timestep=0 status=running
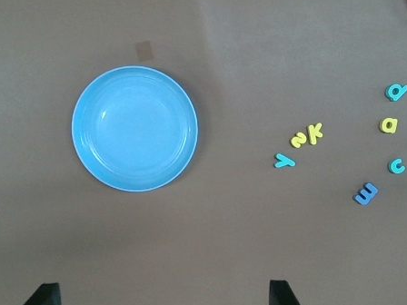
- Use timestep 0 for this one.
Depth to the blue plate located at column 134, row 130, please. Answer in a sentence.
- Along the camera's viewing axis, the blue plate located at column 134, row 130 is 56.9 centimeters out.
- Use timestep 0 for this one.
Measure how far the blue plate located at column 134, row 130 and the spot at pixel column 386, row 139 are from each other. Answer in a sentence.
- Going straight from the blue plate located at column 134, row 130 to the spot at pixel column 386, row 139 covers 42.0 centimeters.
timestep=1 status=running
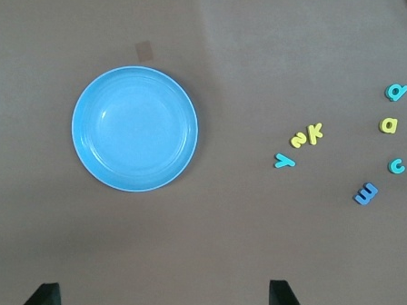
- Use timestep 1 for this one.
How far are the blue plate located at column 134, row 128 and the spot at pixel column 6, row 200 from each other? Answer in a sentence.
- The segment joining the blue plate located at column 134, row 128 and the spot at pixel column 6, row 200 has a length of 25.2 centimeters.
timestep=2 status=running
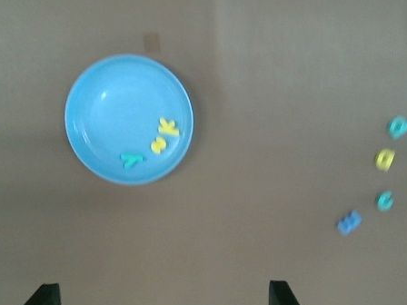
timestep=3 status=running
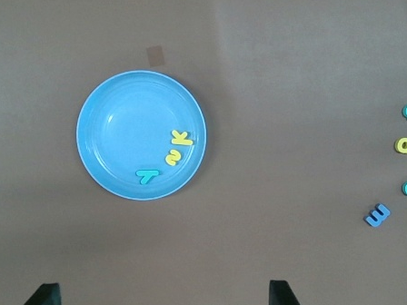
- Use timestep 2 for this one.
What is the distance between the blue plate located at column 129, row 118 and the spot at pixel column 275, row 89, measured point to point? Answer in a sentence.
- distance from the blue plate located at column 129, row 118 to the spot at pixel column 275, row 89 is roughly 23.6 centimeters
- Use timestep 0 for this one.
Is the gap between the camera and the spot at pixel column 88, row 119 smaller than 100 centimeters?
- Yes.
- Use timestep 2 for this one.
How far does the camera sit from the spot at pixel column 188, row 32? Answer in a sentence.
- The distance from the camera to the spot at pixel column 188, row 32 is 53.9 centimeters.
